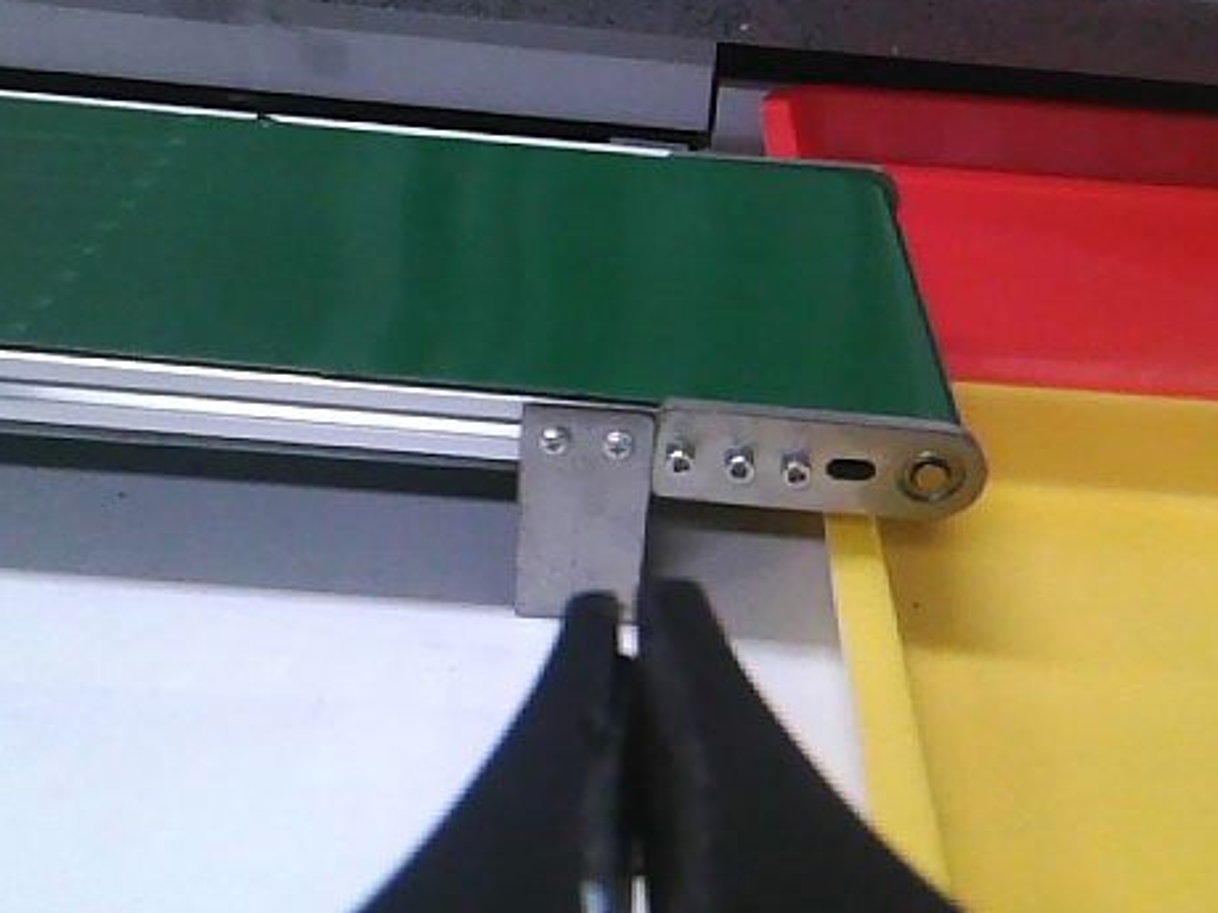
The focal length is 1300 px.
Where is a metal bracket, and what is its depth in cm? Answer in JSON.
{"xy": [587, 457], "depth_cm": 32.4}
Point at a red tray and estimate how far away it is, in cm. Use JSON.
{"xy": [1094, 245], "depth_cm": 56.3}
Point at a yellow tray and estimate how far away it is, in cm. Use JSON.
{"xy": [1171, 683], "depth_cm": 34.3}
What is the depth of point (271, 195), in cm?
40.1
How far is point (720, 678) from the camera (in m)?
0.10
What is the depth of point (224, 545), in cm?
36.9
